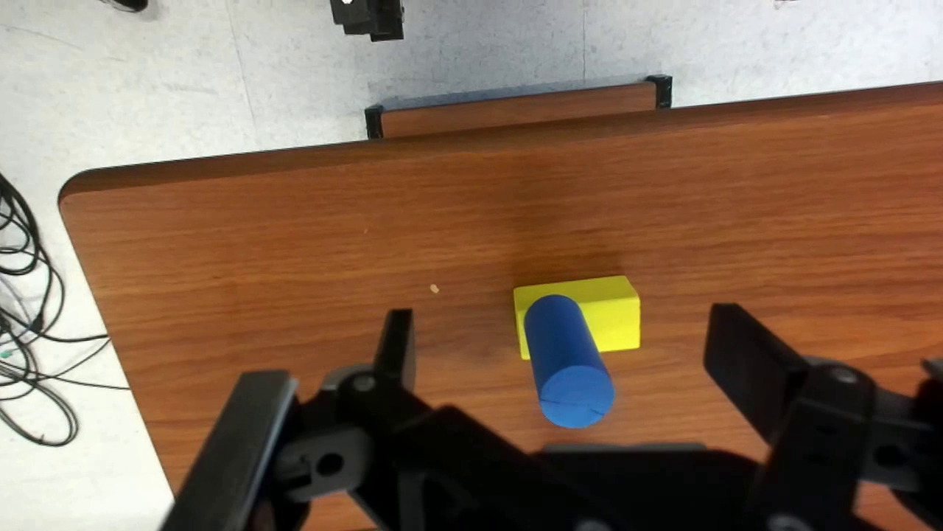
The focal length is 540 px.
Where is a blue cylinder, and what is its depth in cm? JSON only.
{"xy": [571, 375], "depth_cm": 18.8}
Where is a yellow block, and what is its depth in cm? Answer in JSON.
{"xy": [604, 296], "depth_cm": 25.8}
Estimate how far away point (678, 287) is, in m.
0.287
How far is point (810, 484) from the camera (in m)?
0.077
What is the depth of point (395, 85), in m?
0.963
